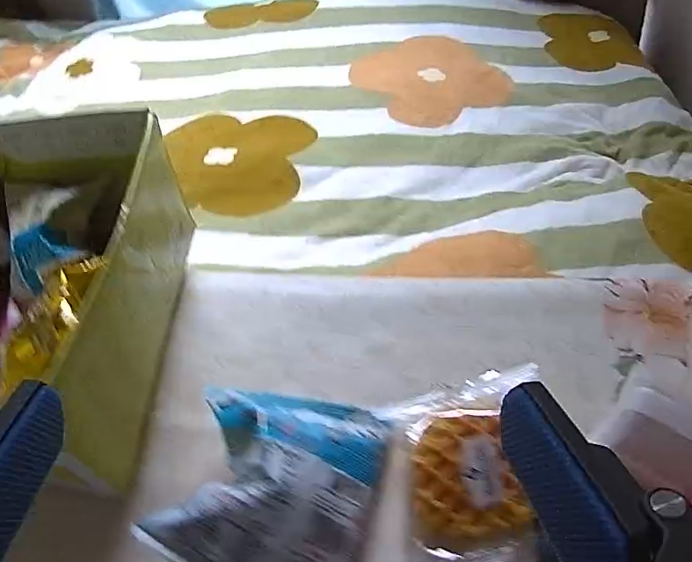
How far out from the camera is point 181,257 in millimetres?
404

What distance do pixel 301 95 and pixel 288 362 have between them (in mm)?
658

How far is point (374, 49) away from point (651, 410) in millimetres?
877

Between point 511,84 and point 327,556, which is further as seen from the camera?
point 511,84

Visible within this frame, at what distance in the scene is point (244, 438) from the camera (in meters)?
0.28

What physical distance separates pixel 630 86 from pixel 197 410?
0.93 metres

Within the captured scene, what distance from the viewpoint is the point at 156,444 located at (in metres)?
0.33

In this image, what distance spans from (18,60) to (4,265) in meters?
1.01

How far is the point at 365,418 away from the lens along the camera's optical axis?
32.9 centimetres

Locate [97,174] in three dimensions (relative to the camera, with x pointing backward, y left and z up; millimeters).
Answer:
(-388, 195, 82)

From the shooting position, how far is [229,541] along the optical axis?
9.60 inches

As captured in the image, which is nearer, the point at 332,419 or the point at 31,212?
the point at 332,419

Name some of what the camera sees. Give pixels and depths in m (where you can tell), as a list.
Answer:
- clear-wrapped waffle (466, 475)
- bed (451, 154): 0.794 m

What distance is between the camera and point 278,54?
3.252 ft

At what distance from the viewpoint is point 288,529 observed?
0.25 m

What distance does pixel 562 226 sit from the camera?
626mm

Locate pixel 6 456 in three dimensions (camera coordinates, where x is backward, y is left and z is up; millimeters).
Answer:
(-82, 61, -34)

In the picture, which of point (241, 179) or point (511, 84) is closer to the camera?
point (241, 179)
